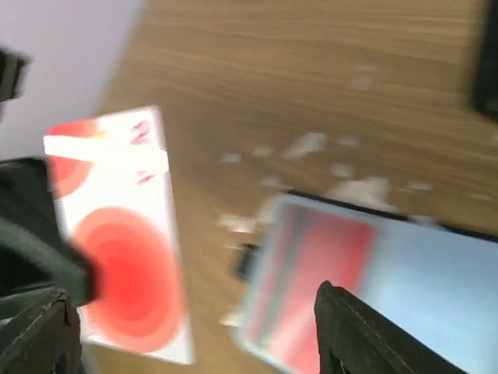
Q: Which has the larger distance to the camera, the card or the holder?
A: holder
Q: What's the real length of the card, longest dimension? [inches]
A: 3.3
